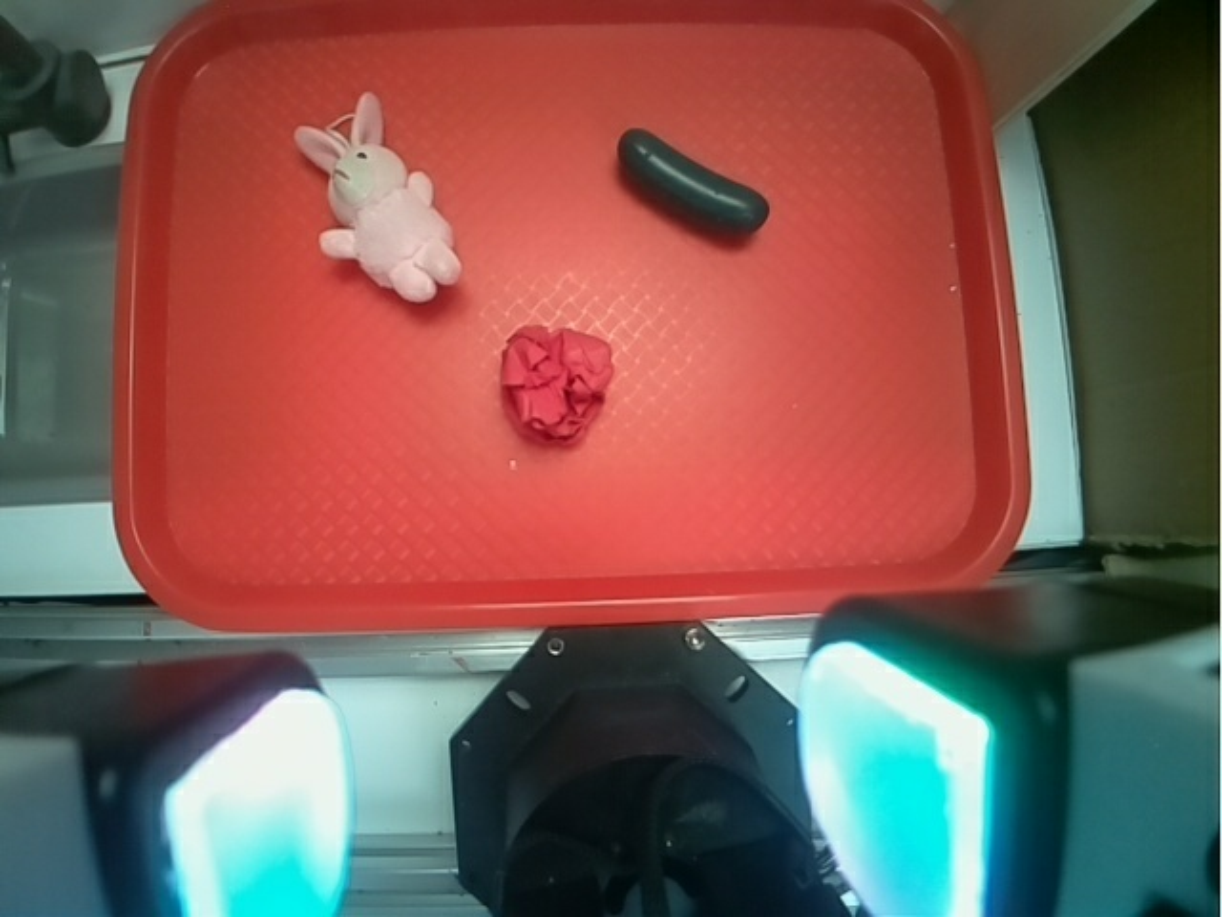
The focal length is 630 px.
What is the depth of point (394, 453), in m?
0.279
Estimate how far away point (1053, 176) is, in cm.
29.0
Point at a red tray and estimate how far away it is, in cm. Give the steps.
Location: (573, 574)
Endpoints: (119, 316), (1014, 316)
Size in the image = 1014 - 119 = 895 px
Physical size ≈ 40.5 cm
Depth = focal length * physical size / size in the image = 630 * 40.5 / 895 = 28.5 cm
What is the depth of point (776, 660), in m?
0.282
